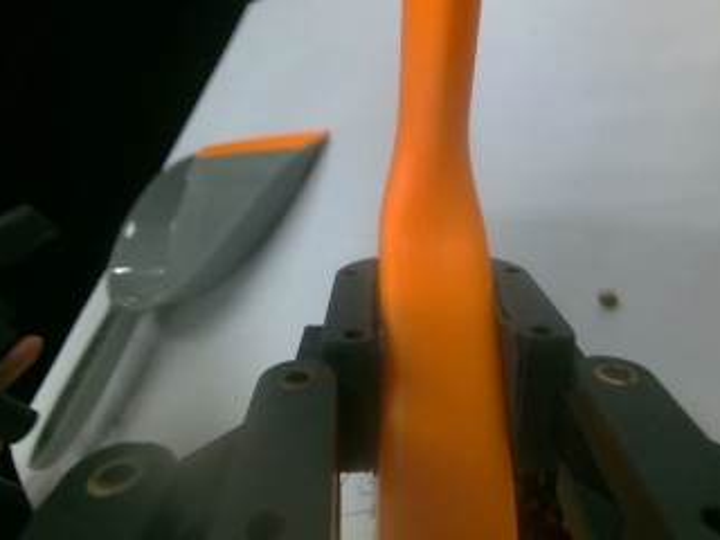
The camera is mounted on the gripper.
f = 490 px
Prompt: For this image, determine the depth of the spot at (286, 374).
Response: 7.2 cm

Prompt: Say which is nearer to the lens: the spot at (286, 397) or the spot at (235, 156).
Response: the spot at (286, 397)

Prompt: Which of the spot at (165, 289) and the spot at (291, 298) is at the greater distance from the camera?
Response: the spot at (165, 289)

Prompt: Checking: how far is the spot at (286, 397) from the spot at (286, 374)?
Response: 0.6 cm

Prompt: How far from the camera would you say the spot at (145, 217) is?
Response: 40.8 cm

Prompt: At what distance from the camera does the spot at (561, 291) appear?
Response: 16.0 cm

Prompt: Taking depth into account, what's the distance between the spot at (145, 217) and the spot at (561, 291)?
Response: 35.0 cm

